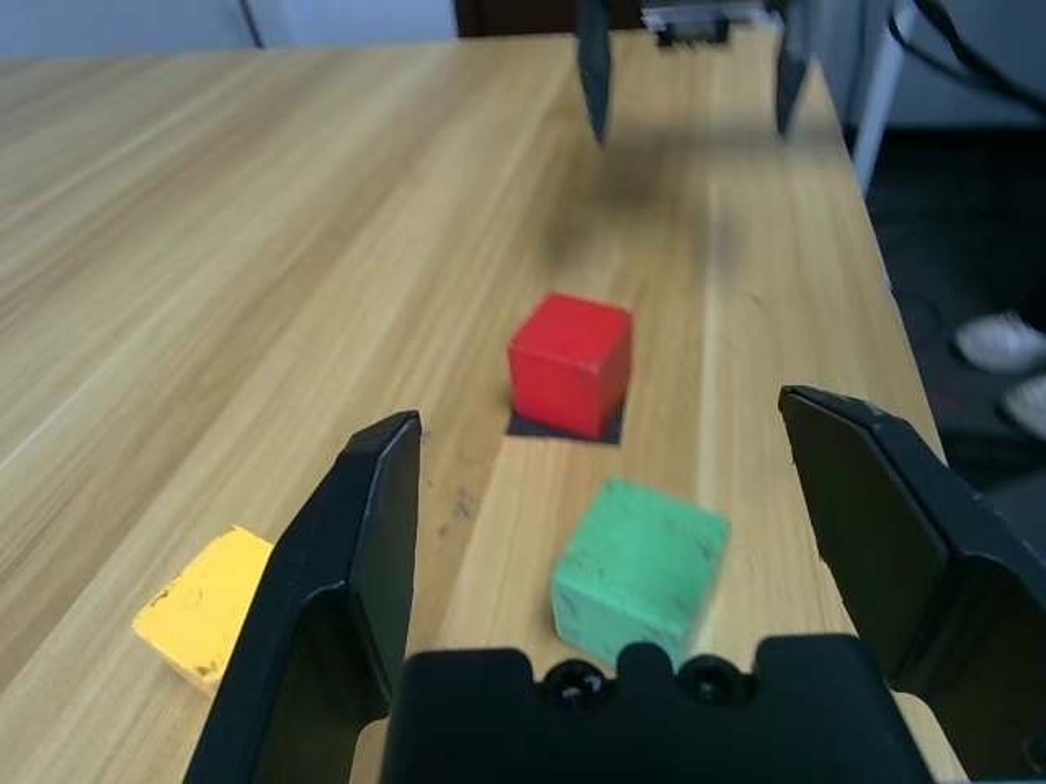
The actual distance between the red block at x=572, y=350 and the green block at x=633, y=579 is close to 10.2 centimeters.
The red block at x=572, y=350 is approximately 5.3 centimeters in width.
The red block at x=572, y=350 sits 25.2 centimeters from the camera.
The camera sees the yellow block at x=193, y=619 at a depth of 17.5 centimeters.
